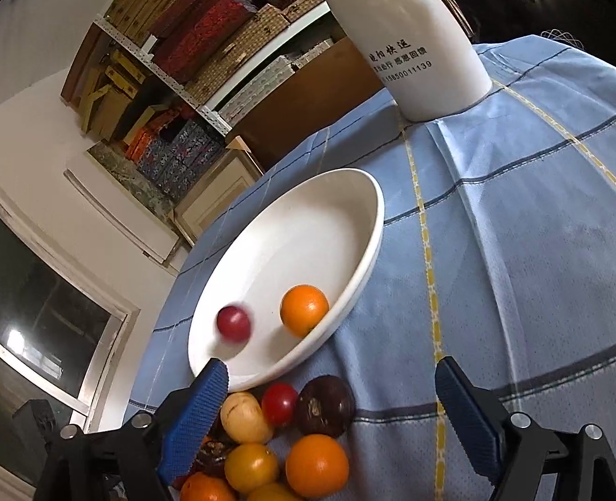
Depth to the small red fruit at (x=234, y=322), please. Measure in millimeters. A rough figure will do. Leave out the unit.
258
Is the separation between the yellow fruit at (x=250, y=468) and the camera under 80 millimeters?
No.
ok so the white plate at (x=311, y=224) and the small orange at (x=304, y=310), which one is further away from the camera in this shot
white plate
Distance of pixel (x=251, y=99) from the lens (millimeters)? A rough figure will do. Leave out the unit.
1154
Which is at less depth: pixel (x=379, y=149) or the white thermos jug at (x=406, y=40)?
white thermos jug at (x=406, y=40)
